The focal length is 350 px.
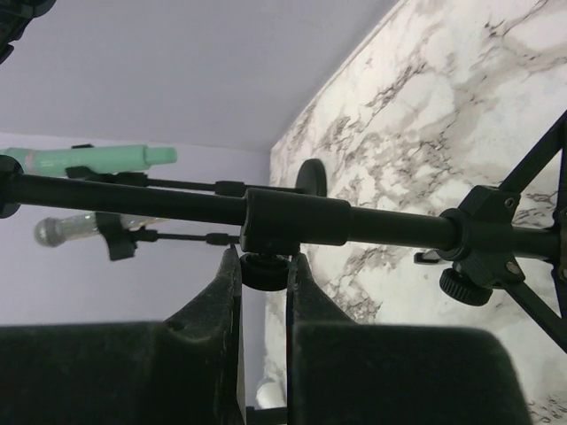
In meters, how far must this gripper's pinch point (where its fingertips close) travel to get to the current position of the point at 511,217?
0.108

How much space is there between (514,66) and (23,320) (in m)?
0.932

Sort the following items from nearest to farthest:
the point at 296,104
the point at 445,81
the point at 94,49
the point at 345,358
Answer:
the point at 345,358, the point at 445,81, the point at 94,49, the point at 296,104

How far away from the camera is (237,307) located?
0.087 meters

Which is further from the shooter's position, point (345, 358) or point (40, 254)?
point (40, 254)

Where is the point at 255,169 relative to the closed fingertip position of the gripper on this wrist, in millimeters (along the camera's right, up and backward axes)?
(-71, 135, -745)

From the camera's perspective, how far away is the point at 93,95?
0.590m

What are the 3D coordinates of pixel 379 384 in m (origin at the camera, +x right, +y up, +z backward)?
(0.008, -0.015, -0.030)

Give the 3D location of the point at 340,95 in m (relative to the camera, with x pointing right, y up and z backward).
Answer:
(0.072, 0.157, -0.457)

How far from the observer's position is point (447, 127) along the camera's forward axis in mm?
260

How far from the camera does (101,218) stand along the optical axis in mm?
580

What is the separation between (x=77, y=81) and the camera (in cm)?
54.3

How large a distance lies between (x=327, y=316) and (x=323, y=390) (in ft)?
0.167

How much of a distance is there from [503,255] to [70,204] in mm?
178

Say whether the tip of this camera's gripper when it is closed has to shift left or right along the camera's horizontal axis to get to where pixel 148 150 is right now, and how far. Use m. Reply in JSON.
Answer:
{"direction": "left", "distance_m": 0.161}

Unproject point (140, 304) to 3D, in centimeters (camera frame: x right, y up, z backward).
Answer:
(-33.4, -20.6, -79.5)

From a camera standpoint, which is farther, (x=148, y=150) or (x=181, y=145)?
(x=181, y=145)

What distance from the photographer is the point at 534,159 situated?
0.151 metres

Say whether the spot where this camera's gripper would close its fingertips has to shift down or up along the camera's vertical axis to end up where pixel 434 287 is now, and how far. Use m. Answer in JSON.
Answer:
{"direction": "down", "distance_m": 0.036}

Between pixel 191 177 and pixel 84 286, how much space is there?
1.129 ft

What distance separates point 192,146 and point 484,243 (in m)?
0.801

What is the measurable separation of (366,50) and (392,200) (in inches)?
7.30

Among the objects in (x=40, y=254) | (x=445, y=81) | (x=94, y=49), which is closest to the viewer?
(x=445, y=81)

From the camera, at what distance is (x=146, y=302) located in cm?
79.9

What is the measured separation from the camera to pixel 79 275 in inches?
30.37

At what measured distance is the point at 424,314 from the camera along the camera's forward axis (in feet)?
0.897

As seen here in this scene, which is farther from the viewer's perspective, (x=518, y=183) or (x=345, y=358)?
(x=518, y=183)
